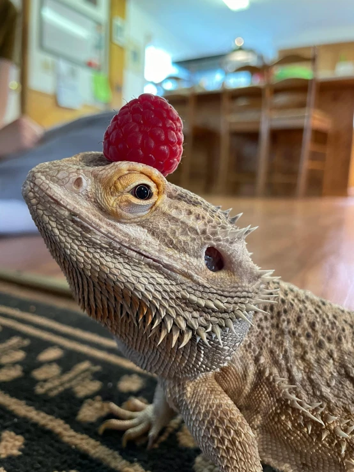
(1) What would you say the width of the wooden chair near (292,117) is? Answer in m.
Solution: 0.46
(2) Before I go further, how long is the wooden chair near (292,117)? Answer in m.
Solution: 1.00
